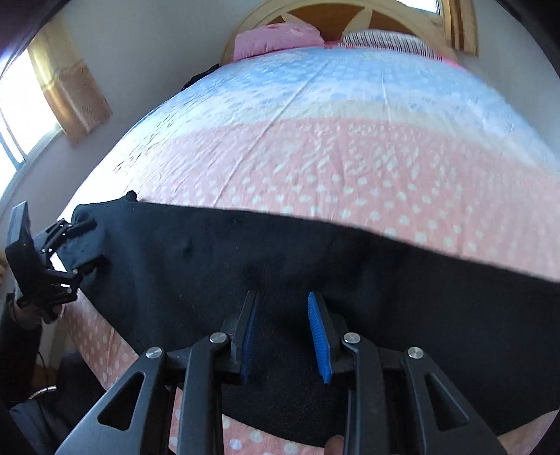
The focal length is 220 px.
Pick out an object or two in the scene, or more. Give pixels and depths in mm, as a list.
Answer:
- dotted pink quilt [333, 168]: 210 mm

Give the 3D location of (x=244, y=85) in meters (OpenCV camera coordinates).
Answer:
(-0.113, -0.450, 0.500)

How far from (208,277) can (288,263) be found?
6.2 cm

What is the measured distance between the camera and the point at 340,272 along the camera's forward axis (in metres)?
0.135

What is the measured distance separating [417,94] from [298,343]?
1.588 feet

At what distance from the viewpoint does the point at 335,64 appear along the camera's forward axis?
504 millimetres

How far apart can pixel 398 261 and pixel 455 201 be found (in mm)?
104

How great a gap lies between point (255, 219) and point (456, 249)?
0.171 meters

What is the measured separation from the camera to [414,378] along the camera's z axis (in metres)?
0.049

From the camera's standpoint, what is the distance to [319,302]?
103 mm

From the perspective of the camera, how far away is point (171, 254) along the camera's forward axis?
17.6 cm

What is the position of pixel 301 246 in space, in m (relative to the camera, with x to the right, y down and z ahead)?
(0.013, 0.005, 0.153)

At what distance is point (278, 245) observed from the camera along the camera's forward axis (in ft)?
0.521

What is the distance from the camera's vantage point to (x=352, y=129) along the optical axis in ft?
0.817

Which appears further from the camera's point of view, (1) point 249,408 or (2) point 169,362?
(1) point 249,408

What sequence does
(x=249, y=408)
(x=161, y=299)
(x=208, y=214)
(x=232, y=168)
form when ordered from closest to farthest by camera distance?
1. (x=249, y=408)
2. (x=161, y=299)
3. (x=208, y=214)
4. (x=232, y=168)

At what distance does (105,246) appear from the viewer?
214 millimetres

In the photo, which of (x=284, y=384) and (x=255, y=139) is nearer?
(x=284, y=384)
